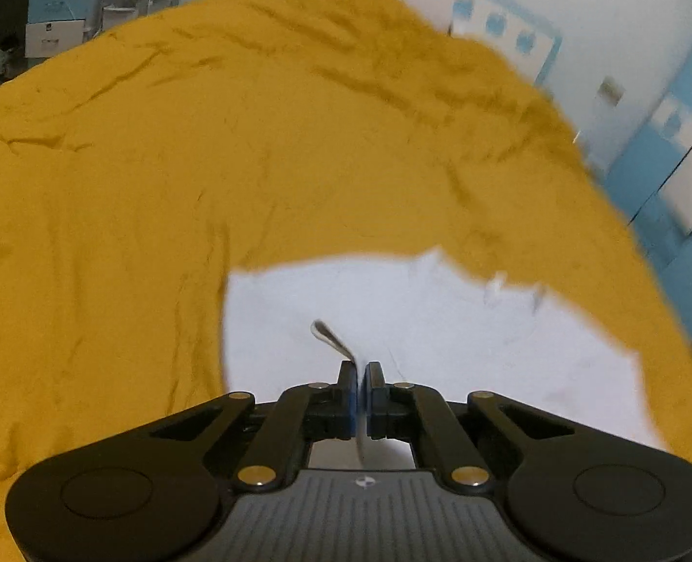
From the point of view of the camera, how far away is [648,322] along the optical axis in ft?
1.60

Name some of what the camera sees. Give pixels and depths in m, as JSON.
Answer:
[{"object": "mustard-yellow bedspread", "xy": [167, 177], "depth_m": 0.327}, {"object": "small white T-shirt", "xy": [436, 318], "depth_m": 0.326}]

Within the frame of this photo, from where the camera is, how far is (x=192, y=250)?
28.4cm

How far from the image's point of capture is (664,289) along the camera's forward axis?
1.20 meters

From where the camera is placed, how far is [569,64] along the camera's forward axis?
1.32 metres

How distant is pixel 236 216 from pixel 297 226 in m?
0.06

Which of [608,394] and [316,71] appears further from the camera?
[316,71]

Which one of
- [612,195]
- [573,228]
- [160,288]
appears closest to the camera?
[160,288]

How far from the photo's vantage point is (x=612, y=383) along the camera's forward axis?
34.4cm

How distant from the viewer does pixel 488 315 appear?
35.7 centimetres

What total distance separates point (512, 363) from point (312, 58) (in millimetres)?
809

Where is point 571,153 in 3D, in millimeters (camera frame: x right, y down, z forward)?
(844, -486, 1098)

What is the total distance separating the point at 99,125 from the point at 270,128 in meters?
0.24

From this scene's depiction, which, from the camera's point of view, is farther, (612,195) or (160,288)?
(612,195)

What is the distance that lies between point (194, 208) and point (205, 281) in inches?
3.44

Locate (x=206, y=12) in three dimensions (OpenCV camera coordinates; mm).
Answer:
(-345, -646, 639)

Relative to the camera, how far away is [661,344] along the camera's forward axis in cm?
46.5

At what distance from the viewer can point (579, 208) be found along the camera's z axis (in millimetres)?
710
